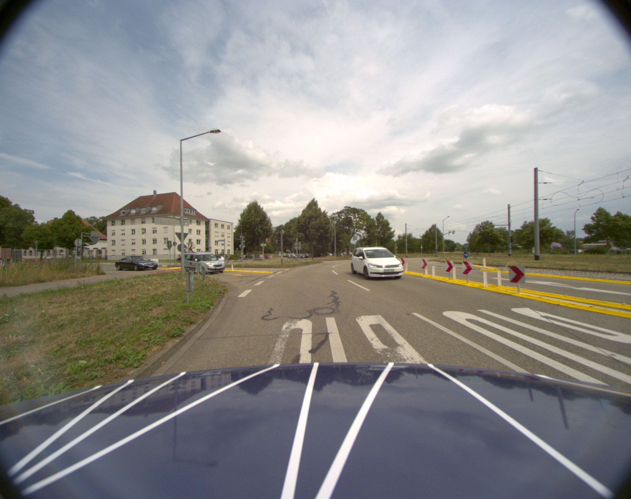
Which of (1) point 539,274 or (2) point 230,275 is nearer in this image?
(1) point 539,274

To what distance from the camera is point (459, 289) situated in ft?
26.3

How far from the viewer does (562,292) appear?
22.3ft

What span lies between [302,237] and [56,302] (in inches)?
1360

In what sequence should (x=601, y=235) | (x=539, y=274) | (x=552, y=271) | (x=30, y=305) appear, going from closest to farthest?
(x=30, y=305) → (x=539, y=274) → (x=552, y=271) → (x=601, y=235)

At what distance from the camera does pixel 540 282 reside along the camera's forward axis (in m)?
8.56

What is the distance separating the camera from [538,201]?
20752mm

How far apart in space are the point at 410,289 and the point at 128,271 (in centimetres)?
2756

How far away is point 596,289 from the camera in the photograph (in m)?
7.04

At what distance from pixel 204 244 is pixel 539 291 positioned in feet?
228

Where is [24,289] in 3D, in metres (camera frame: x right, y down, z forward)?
(-14.88, 1.91, 11.29)

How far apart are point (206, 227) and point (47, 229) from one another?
104ft

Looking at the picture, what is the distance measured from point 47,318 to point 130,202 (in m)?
75.8

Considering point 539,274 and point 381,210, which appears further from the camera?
point 381,210

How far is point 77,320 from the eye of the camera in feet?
18.2

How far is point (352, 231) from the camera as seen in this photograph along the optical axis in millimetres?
56500

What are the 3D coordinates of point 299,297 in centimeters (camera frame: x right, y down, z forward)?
(-63, 164, 801)

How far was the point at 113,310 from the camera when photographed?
253 inches

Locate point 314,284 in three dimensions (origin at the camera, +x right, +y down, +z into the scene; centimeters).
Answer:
(-11, 161, 1110)

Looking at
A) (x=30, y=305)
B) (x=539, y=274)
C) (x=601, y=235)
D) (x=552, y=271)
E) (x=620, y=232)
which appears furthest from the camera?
(x=601, y=235)

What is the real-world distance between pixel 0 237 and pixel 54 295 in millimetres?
81069

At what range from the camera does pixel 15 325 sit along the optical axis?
17.4 ft
